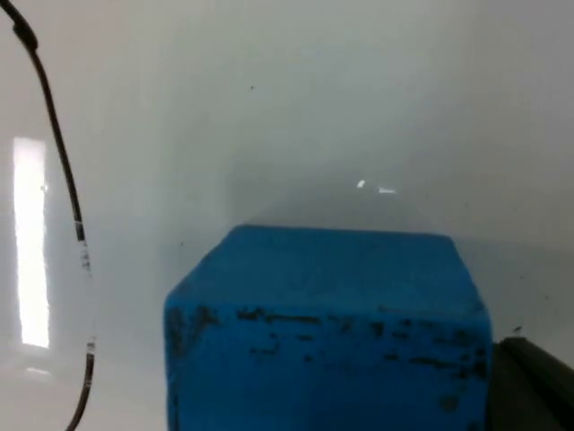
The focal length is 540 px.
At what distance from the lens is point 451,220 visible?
128mm

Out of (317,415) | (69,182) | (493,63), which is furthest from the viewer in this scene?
(69,182)

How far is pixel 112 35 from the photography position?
0.432ft

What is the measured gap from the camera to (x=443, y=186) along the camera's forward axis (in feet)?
0.417

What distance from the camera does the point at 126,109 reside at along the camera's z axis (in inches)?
5.33

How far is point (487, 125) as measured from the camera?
12.2 cm

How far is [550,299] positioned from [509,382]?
41 mm

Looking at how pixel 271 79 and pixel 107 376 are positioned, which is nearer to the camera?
pixel 271 79

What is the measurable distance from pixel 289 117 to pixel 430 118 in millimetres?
32

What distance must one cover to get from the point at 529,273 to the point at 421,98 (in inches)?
1.88

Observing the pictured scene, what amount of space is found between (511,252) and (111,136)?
0.101 metres

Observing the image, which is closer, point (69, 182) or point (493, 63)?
point (493, 63)

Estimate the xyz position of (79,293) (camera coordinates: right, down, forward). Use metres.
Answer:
(-0.056, 0.017, 0.149)

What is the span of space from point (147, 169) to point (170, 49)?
0.096 ft

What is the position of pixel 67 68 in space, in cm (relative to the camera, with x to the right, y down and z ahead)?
(-5.3, -4.0, 13.5)

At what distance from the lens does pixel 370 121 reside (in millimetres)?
126

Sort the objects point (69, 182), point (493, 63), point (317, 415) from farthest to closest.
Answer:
1. point (69, 182)
2. point (493, 63)
3. point (317, 415)

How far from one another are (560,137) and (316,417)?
8.1cm

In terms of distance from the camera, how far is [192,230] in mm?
140

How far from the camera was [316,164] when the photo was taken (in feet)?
0.429

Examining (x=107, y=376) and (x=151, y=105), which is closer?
(x=151, y=105)

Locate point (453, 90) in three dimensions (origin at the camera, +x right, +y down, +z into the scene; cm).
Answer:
(3.7, -3.1, 12.2)

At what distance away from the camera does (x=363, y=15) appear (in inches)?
4.78
